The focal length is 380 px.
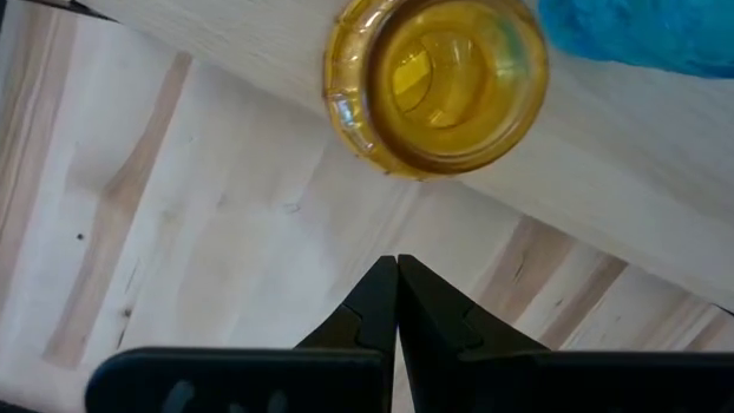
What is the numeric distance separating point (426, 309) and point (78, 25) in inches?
9.50

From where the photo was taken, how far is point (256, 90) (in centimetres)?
21.7

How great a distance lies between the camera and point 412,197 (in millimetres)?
243

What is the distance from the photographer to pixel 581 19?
137mm

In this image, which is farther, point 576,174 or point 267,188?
point 267,188

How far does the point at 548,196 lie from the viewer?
0.654 feet

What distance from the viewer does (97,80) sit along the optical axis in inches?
8.34

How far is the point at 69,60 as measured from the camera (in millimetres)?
208

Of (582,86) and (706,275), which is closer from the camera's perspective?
(582,86)

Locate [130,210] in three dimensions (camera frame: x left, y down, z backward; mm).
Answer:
(149, 3, -238)

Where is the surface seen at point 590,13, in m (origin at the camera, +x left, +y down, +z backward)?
(-0.076, -0.065, -0.129)

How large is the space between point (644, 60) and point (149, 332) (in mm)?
315

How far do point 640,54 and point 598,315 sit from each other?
0.220 metres

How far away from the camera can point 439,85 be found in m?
0.147

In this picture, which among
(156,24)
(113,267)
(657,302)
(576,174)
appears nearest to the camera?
(156,24)

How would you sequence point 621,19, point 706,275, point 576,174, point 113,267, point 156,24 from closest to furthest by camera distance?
point 621,19
point 156,24
point 576,174
point 706,275
point 113,267

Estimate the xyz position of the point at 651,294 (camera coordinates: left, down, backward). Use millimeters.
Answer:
(-206, 64, -275)

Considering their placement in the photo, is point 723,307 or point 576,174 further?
point 723,307

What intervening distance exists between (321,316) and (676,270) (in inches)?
8.65

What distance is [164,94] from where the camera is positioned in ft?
0.709

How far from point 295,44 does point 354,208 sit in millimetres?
107

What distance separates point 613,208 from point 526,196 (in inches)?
1.90

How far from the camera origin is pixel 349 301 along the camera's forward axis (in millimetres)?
75
